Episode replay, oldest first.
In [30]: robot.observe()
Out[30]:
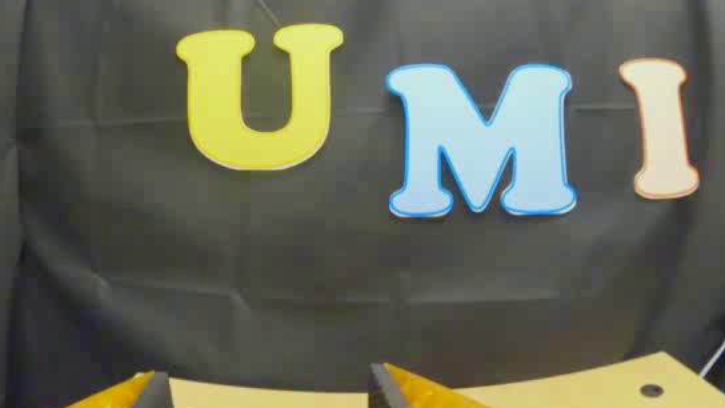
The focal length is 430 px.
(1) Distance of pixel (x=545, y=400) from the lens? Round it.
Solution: Roughly 55 centimetres.
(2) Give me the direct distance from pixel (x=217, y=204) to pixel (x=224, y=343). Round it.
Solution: Roughly 37 centimetres.
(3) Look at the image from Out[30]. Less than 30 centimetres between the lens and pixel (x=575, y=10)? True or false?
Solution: False.
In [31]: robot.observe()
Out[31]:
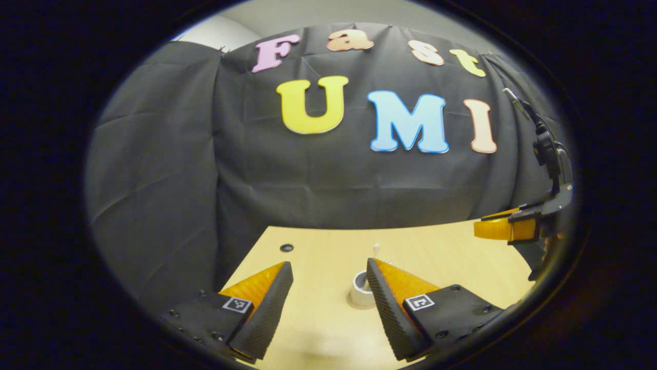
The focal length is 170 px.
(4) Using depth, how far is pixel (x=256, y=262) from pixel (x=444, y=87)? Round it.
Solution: Roughly 128 centimetres.
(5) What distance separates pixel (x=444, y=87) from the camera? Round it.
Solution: Roughly 53 centimetres.
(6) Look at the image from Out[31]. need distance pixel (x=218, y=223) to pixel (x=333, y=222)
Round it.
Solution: Roughly 72 centimetres.
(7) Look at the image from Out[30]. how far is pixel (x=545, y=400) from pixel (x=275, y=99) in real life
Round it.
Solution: Roughly 86 centimetres.
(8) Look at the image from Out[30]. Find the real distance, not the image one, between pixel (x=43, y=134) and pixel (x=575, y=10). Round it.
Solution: Roughly 131 centimetres.
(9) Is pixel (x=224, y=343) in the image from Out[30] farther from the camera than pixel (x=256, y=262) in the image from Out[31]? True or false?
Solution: True.
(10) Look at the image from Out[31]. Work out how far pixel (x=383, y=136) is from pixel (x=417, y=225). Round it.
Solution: Roughly 54 centimetres.
